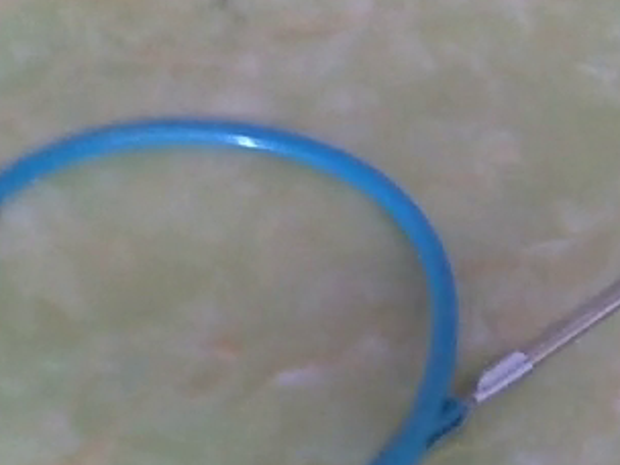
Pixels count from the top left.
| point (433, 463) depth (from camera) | 0.215 m |
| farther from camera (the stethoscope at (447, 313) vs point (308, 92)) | point (308, 92) |
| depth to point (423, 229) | 0.238 m |
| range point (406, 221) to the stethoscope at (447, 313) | 0.032 m |
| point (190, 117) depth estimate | 0.271 m |
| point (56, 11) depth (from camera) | 0.296 m |
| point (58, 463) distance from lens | 0.221 m |
